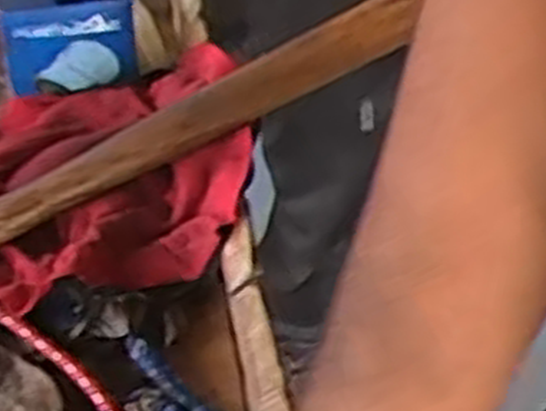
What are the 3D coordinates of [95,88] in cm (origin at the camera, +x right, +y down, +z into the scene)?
(-10.7, -7.1, 61.9)

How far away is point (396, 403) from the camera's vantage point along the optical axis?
0.284 metres

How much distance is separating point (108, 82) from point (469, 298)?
381 mm

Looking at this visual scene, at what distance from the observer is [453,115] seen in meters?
0.305

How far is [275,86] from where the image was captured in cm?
53.3

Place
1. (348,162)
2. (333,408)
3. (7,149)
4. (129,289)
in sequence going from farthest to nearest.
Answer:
(348,162), (7,149), (129,289), (333,408)

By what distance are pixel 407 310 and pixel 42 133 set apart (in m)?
0.369

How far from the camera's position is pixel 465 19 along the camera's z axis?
317mm

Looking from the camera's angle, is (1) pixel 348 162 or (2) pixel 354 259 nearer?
(2) pixel 354 259

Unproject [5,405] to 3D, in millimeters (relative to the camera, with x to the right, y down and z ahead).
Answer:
(-123, 92, 470)

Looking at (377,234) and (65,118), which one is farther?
(65,118)

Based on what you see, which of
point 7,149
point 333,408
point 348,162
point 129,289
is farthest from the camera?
point 348,162

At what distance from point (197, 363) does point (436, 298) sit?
0.231 m

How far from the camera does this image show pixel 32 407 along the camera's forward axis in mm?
462

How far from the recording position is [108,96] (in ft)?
2.009

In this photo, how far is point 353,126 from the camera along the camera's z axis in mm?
993

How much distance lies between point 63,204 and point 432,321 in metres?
0.283

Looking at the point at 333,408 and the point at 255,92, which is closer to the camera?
the point at 333,408

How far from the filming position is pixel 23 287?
493 mm

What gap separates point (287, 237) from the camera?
1097 mm

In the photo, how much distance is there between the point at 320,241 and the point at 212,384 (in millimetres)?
630

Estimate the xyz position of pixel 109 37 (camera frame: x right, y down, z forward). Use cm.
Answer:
(-9.6, -9.9, 60.5)

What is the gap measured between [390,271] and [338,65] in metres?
0.262
